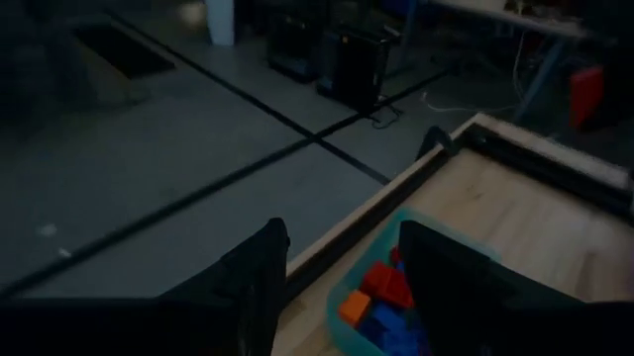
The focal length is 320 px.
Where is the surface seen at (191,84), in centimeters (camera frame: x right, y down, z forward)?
(-104.3, -79.1, 261.3)

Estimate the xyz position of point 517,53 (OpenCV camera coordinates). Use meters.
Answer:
(1.798, -1.155, 2.878)

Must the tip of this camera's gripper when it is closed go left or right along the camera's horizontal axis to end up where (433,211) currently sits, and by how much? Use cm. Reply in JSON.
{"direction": "right", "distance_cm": 17.1}

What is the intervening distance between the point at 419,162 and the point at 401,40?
3093 millimetres

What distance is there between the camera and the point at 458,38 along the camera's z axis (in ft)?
12.34

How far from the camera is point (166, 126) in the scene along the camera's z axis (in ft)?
6.99

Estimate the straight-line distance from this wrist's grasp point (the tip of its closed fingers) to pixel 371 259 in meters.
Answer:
0.29

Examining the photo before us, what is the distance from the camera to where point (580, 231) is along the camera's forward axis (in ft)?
1.65

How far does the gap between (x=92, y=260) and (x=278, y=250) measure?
1.57 metres

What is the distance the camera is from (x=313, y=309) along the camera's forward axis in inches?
14.33

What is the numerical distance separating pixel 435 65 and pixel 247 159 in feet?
8.54

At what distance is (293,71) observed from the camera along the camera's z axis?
288.6 cm

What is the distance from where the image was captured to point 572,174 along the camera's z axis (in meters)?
0.60

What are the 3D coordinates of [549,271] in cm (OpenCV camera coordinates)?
(31.7, 12.5, 43.8)

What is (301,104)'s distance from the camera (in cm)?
254.5

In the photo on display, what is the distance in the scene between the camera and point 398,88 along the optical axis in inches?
116.58

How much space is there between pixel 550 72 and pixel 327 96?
1.73 meters

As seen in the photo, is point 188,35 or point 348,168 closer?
point 348,168

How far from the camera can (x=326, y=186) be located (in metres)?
1.82

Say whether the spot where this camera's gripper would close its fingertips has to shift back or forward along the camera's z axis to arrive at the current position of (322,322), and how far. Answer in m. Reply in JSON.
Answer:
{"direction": "forward", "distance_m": 0.243}

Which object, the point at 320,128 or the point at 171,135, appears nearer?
the point at 171,135

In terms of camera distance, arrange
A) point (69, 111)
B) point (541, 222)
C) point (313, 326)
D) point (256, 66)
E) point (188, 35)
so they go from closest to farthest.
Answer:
1. point (313, 326)
2. point (541, 222)
3. point (69, 111)
4. point (256, 66)
5. point (188, 35)

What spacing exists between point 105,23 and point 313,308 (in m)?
4.31

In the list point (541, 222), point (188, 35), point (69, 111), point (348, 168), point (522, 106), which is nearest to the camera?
point (541, 222)

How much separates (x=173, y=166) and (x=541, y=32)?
2.54m

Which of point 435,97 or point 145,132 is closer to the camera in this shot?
point 145,132

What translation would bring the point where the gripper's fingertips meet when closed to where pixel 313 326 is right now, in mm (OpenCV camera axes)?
(-16, 140, 238)
